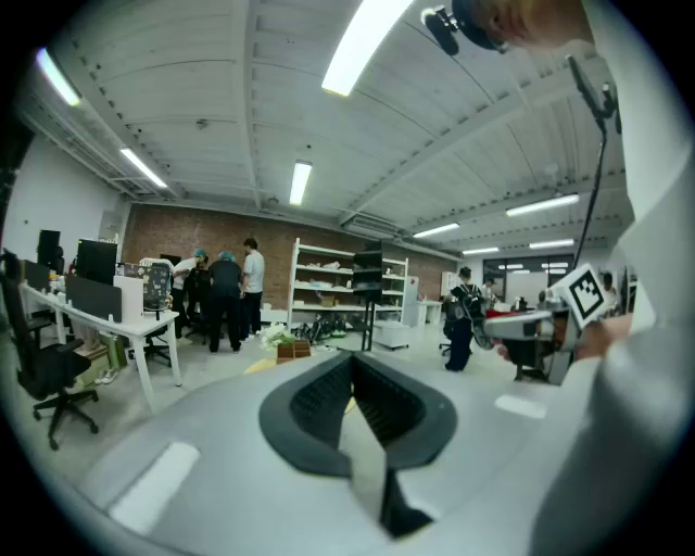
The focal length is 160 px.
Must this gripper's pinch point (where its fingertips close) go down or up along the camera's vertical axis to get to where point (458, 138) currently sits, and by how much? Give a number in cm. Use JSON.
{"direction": "up", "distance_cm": 137.9}

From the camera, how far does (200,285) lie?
1965mm

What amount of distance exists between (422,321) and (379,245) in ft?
13.86

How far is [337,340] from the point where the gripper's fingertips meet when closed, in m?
3.38

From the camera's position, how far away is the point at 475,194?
2.31 meters

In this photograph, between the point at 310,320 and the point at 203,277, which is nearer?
the point at 203,277

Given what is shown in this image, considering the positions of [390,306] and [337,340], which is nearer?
[337,340]

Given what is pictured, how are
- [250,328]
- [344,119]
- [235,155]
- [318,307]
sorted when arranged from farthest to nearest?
[318,307] > [250,328] > [235,155] > [344,119]

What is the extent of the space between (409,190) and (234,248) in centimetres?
389.0

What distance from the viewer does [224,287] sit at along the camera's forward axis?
6.259 ft

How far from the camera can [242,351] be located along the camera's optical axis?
207.3cm

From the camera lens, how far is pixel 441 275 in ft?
19.50

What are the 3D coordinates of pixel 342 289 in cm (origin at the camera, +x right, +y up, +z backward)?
(-13.8, -44.4, -371.5)

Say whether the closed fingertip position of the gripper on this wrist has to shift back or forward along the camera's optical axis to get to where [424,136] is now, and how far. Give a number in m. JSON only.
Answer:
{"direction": "forward", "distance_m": 1.348}

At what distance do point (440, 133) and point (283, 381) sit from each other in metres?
2.28

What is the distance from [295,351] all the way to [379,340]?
2739mm

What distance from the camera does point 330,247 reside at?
4354mm

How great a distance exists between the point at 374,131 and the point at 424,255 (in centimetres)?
483.2

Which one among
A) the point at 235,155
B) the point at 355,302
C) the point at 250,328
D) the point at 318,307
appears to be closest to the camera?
the point at 235,155

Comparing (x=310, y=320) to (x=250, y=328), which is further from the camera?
(x=310, y=320)

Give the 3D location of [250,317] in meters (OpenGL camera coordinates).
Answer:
(-1.743, -0.848, -2.590)

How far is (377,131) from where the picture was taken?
4.988 ft

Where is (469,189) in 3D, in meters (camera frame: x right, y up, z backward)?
(2.023, 1.349, -2.210)

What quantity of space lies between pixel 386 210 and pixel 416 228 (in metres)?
1.24

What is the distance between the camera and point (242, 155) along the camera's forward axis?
1.90 metres

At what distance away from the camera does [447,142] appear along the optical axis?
1.32 metres

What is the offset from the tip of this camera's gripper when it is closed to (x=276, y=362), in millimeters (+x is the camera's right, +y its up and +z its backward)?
(-431, -488, -730)
